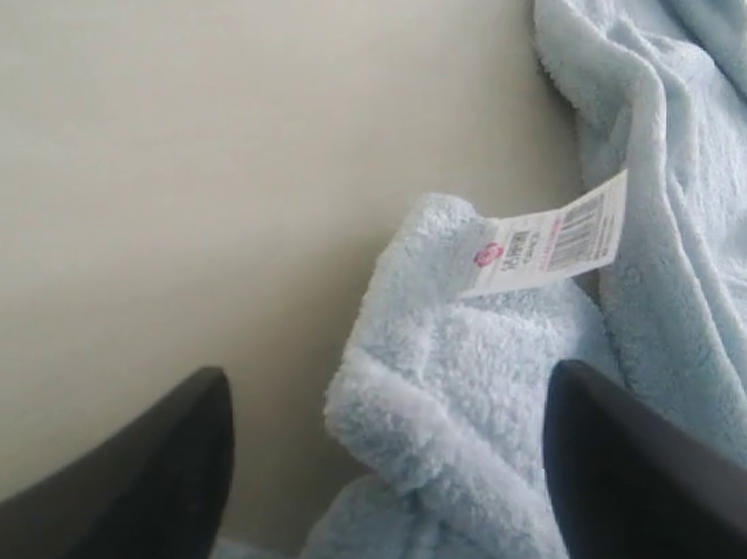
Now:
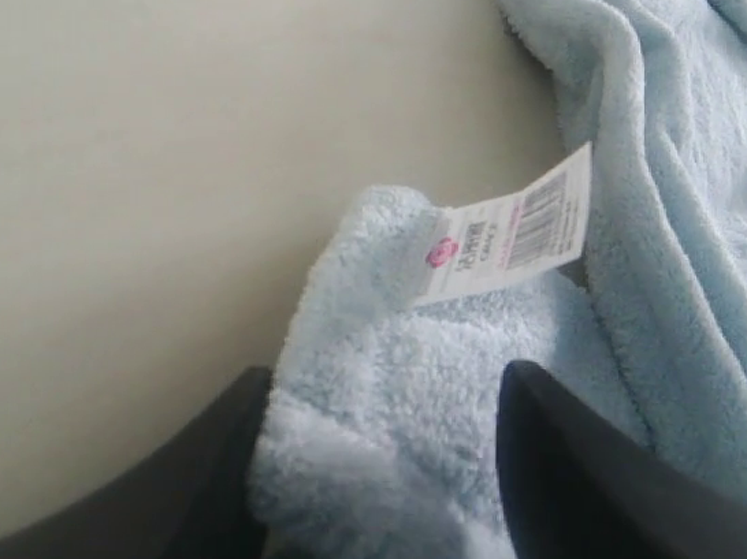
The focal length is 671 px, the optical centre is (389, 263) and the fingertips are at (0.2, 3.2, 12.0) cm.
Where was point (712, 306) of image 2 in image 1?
[717, 327]
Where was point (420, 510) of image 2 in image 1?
[470, 452]
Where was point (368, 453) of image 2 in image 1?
[428, 402]
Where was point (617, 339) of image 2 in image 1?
[626, 353]
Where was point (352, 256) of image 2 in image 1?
[415, 248]
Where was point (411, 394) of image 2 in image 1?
[461, 361]
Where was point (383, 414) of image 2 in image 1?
[439, 375]
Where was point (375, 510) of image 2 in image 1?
[435, 443]
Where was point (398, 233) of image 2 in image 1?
[452, 234]
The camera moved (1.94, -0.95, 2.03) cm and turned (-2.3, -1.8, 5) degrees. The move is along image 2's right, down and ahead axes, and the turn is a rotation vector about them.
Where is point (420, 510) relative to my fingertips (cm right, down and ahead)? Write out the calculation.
Same point in image 1: (470, 452)
Lens distortion: small
Corrected for the turn = (470, 452) rotated by (2.3, 1.8, -5) degrees = (505, 415)
Parallax in y = 415 - 510 = -95 px
Pixels from centre = 415 - 263 = 152 px
Depth = (focal length * move down - pixels from centre * move ahead) / parallax = (671 * (-0.95) - 152 * 2.03) / (-95) = (-637.45 - 308.56) / (-95) = -946.01 / (-95) = 10.0 cm
Right of the camera = (x - centre x) * depth / focal length = (420 - 389) * 10.0 / 671 = 0.5 cm
Down from the camera = (y - centre y) * depth / focal length = (510 - 263) * 10.0 / 671 = 3.7 cm
From the fingertips = (right, down, depth) - fingertips = (0.5, 3.7, 10.0) - (0.2, 3.2, 12.0) = (0.3, 0.5, -2.0) cm
If I closed now, would that point be between the fingertips? yes
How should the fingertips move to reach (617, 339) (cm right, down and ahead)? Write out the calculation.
Same point in image 1: (626, 353)
Lens distortion: small
Corrected for the turn = (626, 353) rotated by (2.3, 1.8, -5) degrees = (655, 305)
Parallax in x = 655 - 617 = 38 px
Pixels from centre = 655 - 389 = 266 px
Depth = (focal length * move right - pixels from centre * move ahead) / parallax = (671 * 1.94 - 266 * 2.03) / 38 = (1301.74 - 539.98) / 38 = 761.76 / 38 = 20.0 cm
Right of the camera = (x - centre x) * depth / focal length = (617 - 389) * 20.0 / 671 = 6.8 cm
Down from the camera = (y - centre y) * depth / focal length = (339 - 263) * 20.0 / 671 = 2.3 cm
From the fingertips = (right, down, depth) - fingertips = (6.8, 2.3, 20.0) - (0.2, 3.2, 12.0) = (6.6, -0.9, 8.0) cm
If I closed now, would that point be between the fingertips? no
